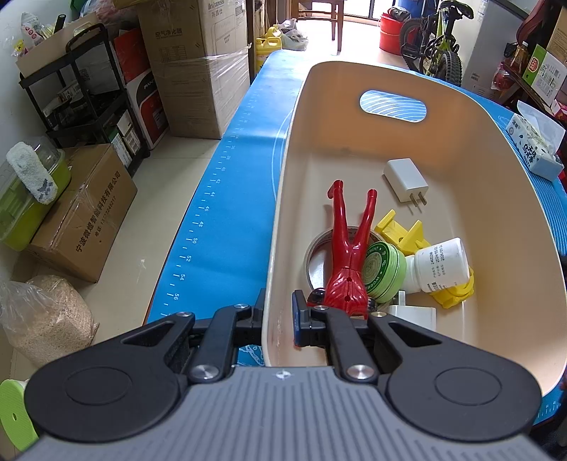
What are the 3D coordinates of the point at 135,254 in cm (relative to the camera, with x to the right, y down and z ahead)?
(-47.2, 7.1, 74.3)

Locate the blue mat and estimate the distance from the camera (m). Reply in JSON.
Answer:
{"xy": [226, 198], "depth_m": 0.283}

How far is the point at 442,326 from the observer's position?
0.20 metres

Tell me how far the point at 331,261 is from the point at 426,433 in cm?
19.7

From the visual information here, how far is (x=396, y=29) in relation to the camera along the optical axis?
4.754ft

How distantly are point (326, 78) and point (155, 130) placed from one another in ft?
3.21

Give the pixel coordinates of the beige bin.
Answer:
(286,219)

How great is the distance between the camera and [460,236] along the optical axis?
24.9cm

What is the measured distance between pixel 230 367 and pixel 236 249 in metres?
0.19

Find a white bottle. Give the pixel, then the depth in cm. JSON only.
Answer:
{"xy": [443, 266], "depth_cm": 17.9}

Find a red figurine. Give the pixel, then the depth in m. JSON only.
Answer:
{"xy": [349, 255], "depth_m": 0.195}

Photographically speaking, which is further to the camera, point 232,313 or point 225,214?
point 225,214

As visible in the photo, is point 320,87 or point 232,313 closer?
point 232,313

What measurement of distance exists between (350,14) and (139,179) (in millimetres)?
2923

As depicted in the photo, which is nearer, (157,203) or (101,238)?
(101,238)

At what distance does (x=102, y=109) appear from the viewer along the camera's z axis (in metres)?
0.67

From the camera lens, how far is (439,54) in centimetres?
69.8

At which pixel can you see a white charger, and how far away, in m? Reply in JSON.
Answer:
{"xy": [406, 179], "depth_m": 0.267}

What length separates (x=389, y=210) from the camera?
273 millimetres

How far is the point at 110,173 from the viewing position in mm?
701

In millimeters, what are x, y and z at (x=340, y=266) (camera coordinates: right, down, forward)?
(42, 26, 196)

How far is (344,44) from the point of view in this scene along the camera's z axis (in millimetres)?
1725

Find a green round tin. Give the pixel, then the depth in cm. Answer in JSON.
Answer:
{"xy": [384, 271], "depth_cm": 18.9}
